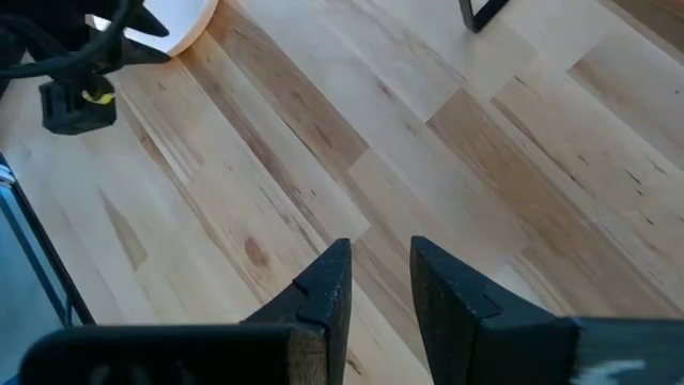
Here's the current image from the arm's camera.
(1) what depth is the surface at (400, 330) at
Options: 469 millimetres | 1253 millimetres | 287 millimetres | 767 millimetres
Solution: 287 millimetres
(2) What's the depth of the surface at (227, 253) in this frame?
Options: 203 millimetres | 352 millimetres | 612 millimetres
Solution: 352 millimetres
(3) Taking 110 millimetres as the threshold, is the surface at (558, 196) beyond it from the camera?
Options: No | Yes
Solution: Yes
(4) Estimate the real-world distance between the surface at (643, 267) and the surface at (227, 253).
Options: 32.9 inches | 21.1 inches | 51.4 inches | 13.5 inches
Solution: 13.5 inches
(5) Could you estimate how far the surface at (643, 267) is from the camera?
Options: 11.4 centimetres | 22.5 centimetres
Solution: 22.5 centimetres
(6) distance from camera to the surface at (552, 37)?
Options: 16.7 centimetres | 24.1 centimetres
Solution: 24.1 centimetres
